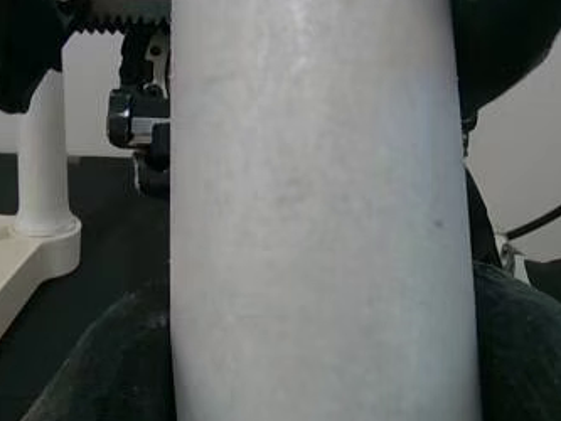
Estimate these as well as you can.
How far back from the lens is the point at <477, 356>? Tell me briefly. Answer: Seen from the camera, the point at <477, 356> lies at a depth of 7.5 centimetres.
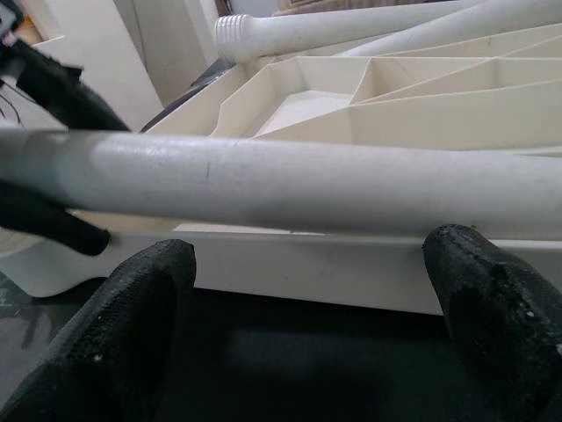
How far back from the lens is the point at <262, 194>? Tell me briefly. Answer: Seen from the camera, the point at <262, 194> lies at a depth of 10.6 centimetres.
